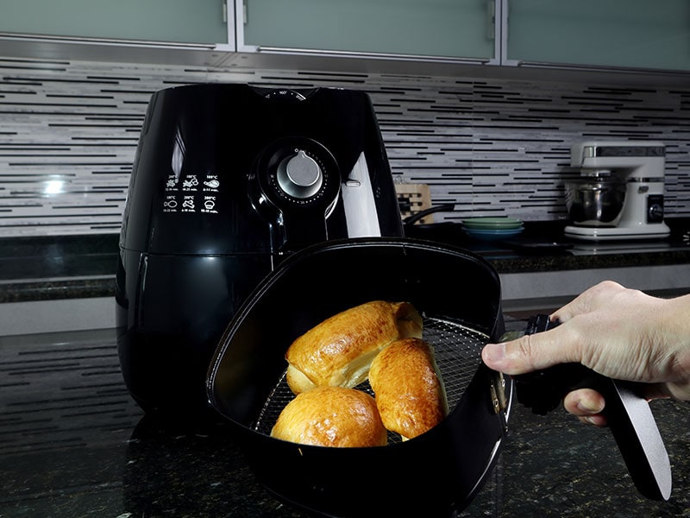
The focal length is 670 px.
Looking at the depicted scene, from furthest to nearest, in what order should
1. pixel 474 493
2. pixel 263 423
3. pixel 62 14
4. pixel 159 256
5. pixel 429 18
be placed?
1. pixel 429 18
2. pixel 62 14
3. pixel 159 256
4. pixel 263 423
5. pixel 474 493

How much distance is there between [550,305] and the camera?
1.82 m

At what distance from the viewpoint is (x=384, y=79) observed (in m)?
2.28

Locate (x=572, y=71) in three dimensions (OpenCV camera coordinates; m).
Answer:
(0.73, -0.60, 2.15)

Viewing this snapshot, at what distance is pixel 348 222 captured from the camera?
555 mm

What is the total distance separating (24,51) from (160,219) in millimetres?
1563

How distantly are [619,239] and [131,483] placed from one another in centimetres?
200

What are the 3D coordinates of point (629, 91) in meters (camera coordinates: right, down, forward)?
(1.08, -0.64, 2.56)

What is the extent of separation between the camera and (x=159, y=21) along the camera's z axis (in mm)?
1768

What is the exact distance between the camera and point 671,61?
2.24m

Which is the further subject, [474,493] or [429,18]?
[429,18]

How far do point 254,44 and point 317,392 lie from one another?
63.7 inches

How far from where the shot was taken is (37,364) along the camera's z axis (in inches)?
28.8

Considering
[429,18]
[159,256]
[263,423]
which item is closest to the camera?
[263,423]

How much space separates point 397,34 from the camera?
1952 millimetres

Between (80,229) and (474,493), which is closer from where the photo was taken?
(474,493)

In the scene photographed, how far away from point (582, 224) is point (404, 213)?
0.61 meters

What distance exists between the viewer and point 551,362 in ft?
1.14

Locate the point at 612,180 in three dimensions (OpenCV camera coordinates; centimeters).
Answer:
(85, -25, 214)

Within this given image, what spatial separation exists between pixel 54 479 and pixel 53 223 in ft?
5.66

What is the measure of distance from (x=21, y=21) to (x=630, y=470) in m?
1.76

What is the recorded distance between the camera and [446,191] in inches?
93.5
